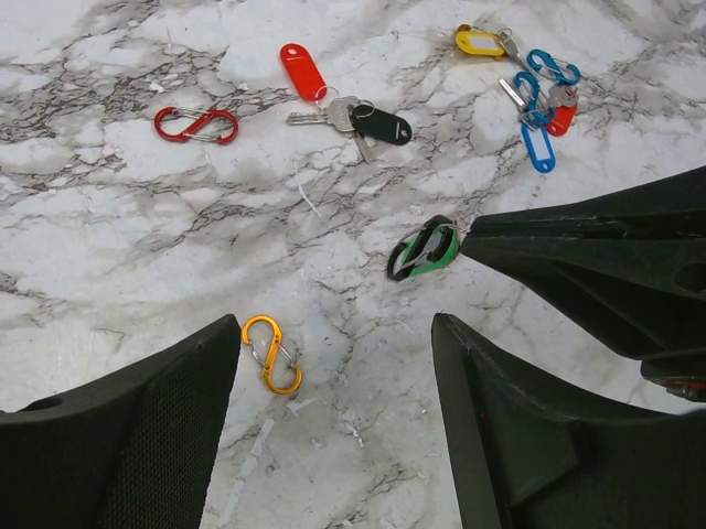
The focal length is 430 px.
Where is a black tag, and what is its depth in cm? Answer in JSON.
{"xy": [376, 123], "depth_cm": 31.3}
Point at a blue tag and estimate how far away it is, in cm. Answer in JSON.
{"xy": [537, 142], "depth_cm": 35.8}
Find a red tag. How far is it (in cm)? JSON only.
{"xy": [298, 61], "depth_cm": 30.7}
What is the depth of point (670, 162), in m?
0.40
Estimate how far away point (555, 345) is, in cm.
32.7
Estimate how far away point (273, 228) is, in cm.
28.2
